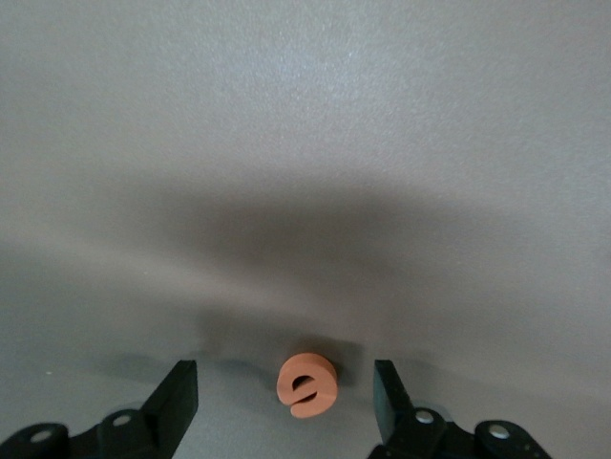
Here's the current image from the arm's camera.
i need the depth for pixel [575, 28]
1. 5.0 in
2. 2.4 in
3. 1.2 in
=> 1. 5.0 in
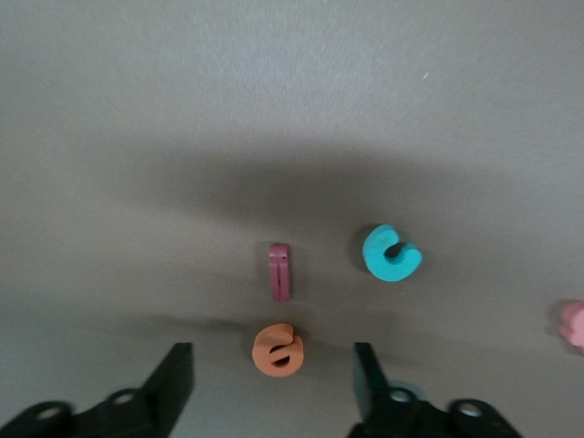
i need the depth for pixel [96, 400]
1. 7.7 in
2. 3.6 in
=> 1. 7.7 in
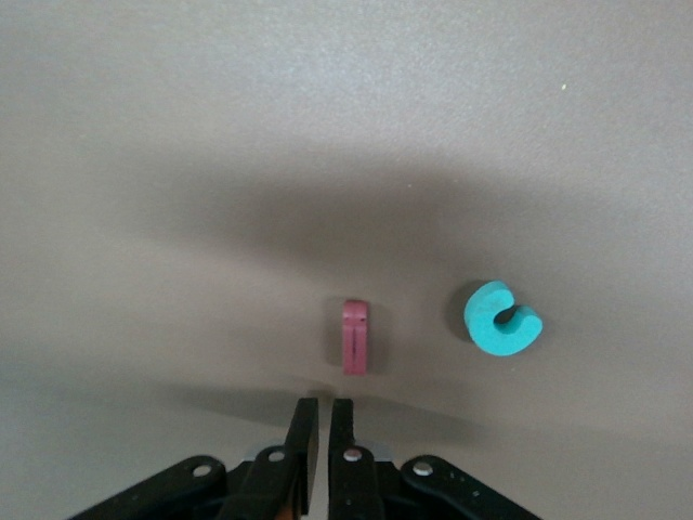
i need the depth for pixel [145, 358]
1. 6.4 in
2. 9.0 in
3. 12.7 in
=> 1. 6.4 in
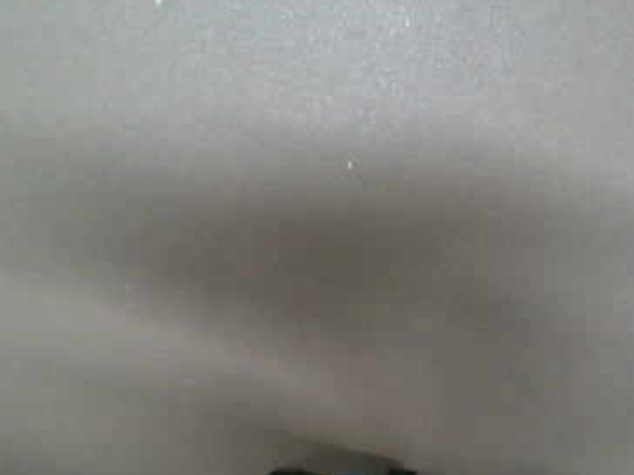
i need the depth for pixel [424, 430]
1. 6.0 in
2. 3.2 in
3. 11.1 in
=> 1. 6.0 in
